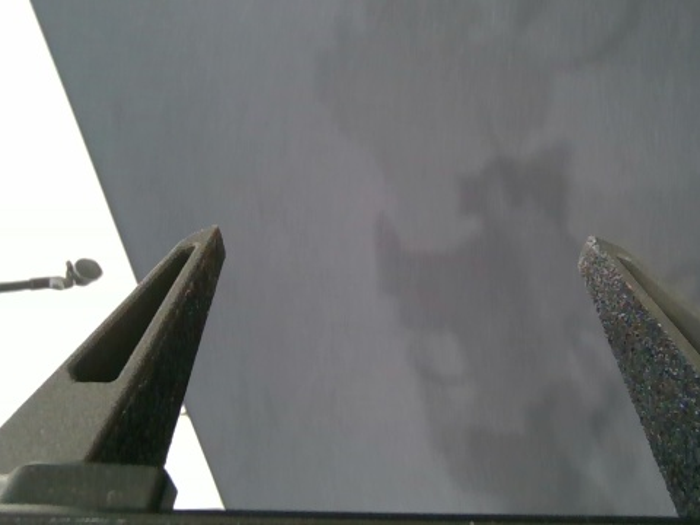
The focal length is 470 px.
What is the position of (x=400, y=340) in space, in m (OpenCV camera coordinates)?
(0.034, 0.052, 0.317)

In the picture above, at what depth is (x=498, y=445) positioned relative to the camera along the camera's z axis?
31.3 centimetres

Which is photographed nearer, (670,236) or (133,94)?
(670,236)

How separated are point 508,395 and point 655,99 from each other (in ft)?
0.63

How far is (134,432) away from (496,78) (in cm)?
25.5

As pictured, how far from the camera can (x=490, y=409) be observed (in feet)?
1.01

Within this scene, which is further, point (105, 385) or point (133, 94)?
point (133, 94)

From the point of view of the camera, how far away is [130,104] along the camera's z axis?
335mm

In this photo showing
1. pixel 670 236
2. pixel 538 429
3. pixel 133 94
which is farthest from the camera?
pixel 133 94

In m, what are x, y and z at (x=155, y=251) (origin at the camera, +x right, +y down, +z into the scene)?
(-0.146, -0.008, 0.358)

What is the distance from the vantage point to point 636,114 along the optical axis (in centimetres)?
24.5

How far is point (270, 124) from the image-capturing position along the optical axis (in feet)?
1.01

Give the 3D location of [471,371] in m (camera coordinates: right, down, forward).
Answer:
(0.080, 0.071, 0.307)

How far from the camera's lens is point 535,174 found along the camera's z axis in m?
0.27

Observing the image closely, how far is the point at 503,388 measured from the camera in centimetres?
30.3

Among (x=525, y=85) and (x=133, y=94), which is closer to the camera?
(x=525, y=85)

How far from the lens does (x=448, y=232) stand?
0.29m

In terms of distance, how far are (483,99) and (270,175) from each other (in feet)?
0.47

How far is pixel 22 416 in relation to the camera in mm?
70

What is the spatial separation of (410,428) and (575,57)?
0.827ft

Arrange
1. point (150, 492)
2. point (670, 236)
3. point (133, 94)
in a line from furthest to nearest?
point (133, 94) → point (670, 236) → point (150, 492)

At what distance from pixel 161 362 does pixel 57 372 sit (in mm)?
16

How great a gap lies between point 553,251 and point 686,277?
7.1 centimetres
